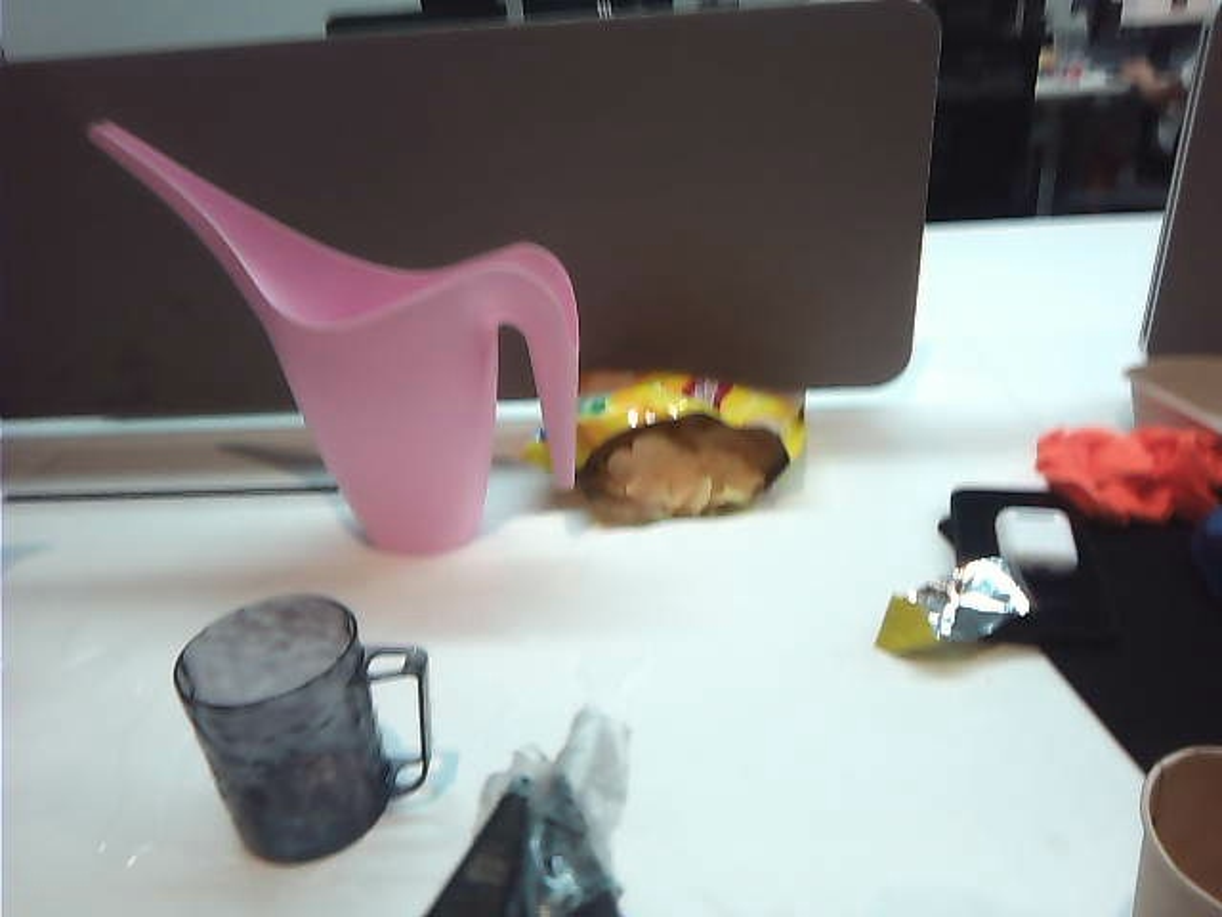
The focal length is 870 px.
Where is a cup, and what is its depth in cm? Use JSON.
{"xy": [287, 725], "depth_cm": 36.1}
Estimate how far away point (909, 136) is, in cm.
68.5
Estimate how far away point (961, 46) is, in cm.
317.1
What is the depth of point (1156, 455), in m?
0.616
